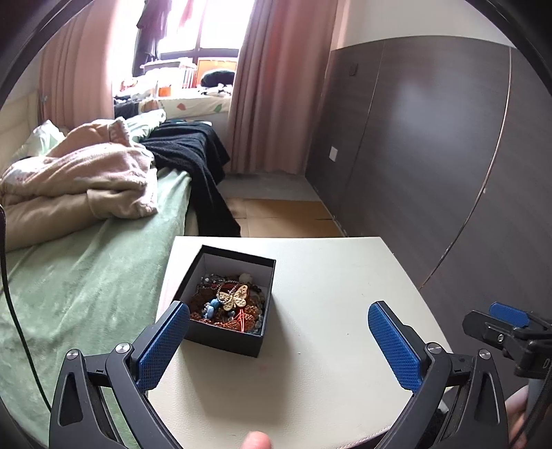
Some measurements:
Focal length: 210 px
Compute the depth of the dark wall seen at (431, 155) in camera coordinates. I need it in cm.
58.1 cm
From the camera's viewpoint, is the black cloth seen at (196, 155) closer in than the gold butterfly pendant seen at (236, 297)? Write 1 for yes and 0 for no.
0
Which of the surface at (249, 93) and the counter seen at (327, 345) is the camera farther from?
The surface at (249, 93)
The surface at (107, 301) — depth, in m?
0.225 m
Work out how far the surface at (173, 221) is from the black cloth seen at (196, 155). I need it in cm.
39.0 cm
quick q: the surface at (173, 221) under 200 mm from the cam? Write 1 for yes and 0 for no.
0
